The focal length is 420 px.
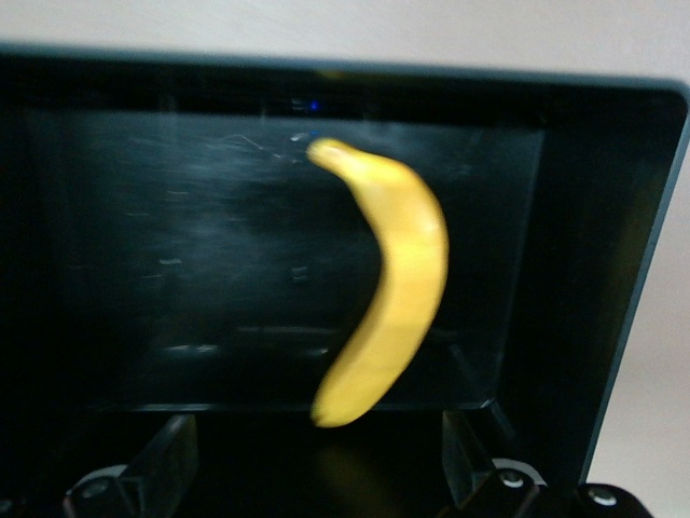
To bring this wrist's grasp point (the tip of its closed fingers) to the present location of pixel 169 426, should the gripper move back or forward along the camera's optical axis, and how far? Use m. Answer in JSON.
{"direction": "back", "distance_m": 0.028}

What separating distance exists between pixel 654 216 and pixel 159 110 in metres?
0.262

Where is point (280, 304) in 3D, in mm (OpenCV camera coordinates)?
(-46, 28, 288)

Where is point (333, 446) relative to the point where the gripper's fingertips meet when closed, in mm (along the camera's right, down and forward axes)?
(0, 61, 118)

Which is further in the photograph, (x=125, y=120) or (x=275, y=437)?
(x=275, y=437)

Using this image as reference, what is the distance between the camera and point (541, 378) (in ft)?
0.862

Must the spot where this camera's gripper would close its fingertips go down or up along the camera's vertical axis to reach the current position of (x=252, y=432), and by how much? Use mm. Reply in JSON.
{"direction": "down", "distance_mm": 55}

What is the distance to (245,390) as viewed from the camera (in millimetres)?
308

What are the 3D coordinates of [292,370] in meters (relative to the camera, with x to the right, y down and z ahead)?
(-0.041, 0.078, 0.304)

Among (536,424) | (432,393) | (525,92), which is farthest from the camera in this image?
(432,393)

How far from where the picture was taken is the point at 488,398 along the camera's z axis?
1.060 ft

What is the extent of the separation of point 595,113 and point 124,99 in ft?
0.846

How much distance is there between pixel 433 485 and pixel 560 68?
0.264 metres

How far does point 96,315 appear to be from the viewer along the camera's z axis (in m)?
0.283

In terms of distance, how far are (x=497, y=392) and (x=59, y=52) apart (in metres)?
0.327

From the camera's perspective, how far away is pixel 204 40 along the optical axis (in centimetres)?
23.3

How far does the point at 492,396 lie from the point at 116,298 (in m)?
0.282

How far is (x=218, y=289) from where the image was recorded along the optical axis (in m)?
0.281

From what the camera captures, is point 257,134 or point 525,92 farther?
point 257,134

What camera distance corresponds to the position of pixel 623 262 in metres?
0.199

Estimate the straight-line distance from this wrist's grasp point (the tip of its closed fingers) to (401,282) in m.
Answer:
0.105

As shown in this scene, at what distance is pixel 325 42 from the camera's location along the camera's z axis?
0.777ft

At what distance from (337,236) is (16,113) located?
19.4 centimetres

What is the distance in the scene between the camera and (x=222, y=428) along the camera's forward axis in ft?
0.959

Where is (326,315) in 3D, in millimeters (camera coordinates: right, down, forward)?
(-16, 36, 292)

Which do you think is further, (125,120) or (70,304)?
(70,304)

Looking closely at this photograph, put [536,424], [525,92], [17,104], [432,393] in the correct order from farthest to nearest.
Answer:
[432,393]
[536,424]
[17,104]
[525,92]
